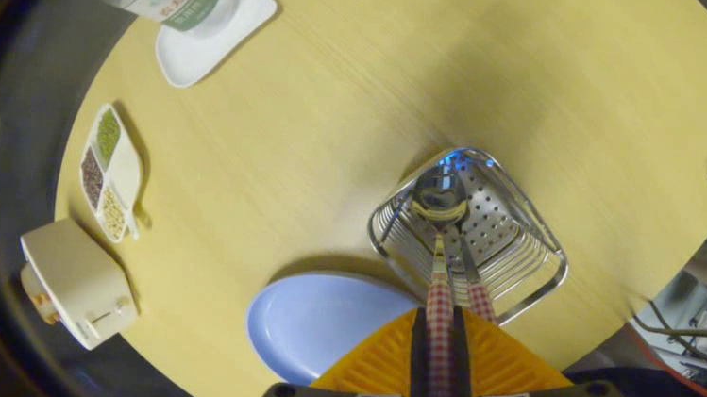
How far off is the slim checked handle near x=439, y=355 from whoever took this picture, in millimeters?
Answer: ~97 mm.
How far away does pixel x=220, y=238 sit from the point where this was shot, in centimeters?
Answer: ~29.4 cm.
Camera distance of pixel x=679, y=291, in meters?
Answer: ~0.759 m.
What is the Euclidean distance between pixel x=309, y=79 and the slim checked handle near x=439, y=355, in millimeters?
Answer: ~247 mm.
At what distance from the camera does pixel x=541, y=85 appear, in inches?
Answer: ~8.2 in.
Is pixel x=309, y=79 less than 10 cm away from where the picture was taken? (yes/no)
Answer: No.
